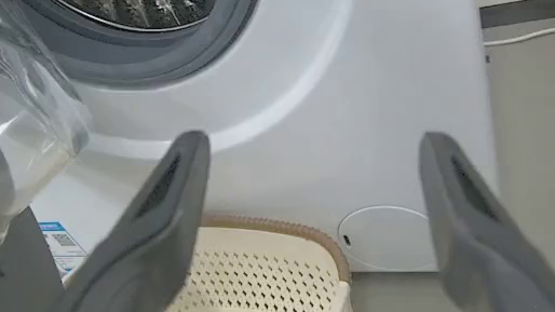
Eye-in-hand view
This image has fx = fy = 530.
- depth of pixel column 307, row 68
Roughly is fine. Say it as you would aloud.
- forty-five centimetres
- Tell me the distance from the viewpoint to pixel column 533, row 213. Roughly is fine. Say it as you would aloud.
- sixty-four centimetres
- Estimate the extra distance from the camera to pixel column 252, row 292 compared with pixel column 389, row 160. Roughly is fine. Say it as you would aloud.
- sixteen centimetres
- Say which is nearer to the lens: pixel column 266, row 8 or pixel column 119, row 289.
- pixel column 119, row 289
